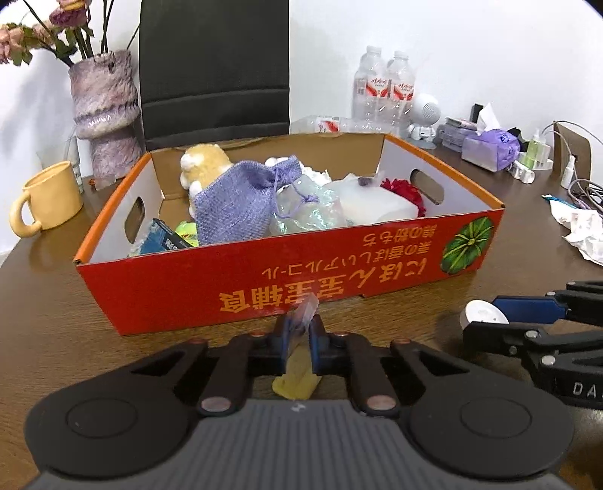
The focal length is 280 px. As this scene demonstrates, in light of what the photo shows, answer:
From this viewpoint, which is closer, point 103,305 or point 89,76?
point 103,305

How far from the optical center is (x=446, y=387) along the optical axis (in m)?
0.060

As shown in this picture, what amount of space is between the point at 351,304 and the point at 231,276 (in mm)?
94

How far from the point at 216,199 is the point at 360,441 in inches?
5.29

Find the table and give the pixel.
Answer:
(56,313)

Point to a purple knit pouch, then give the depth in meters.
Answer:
(241, 203), 0.177 meters

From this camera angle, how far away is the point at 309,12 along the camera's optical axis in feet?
1.376

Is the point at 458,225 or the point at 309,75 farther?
the point at 309,75

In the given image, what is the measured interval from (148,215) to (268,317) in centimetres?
18.5

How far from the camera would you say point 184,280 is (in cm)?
15.4

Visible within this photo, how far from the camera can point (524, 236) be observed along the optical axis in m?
0.294

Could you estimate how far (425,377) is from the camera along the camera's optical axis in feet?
0.221

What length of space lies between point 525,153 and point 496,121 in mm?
217

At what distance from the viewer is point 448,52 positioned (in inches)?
20.27

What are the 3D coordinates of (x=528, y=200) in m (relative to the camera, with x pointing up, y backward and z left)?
(0.099, -0.395, -0.428)

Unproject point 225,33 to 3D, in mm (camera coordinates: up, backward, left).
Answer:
(351, -339, 119)

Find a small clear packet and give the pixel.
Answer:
[306,309]

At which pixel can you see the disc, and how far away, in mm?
(484, 313), 158 mm

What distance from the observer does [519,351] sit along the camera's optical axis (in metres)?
0.111

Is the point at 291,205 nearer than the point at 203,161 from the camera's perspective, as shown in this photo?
Yes

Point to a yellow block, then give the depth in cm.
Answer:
[297, 381], 14.9 cm

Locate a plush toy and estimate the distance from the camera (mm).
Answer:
[205,167], 264 mm

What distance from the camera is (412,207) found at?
0.246 metres
